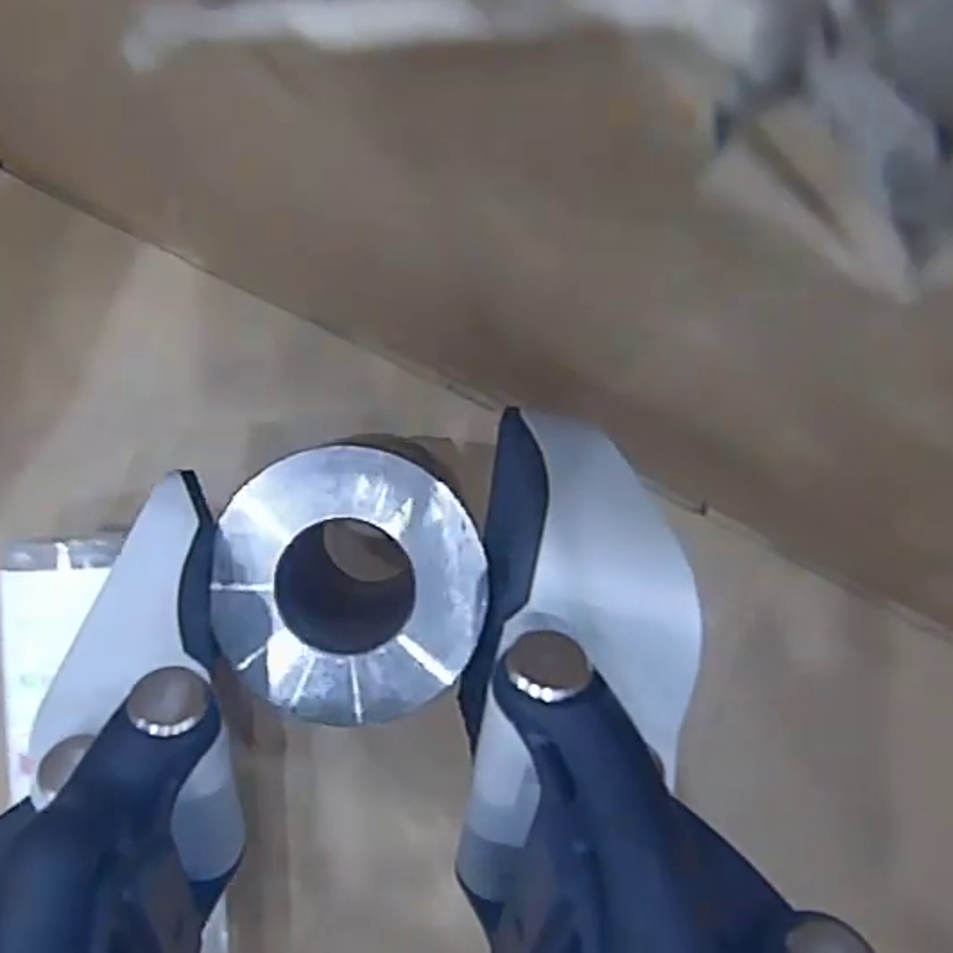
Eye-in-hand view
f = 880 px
The metal cylinder at (x=348, y=600) is at a depth of 5 inches.
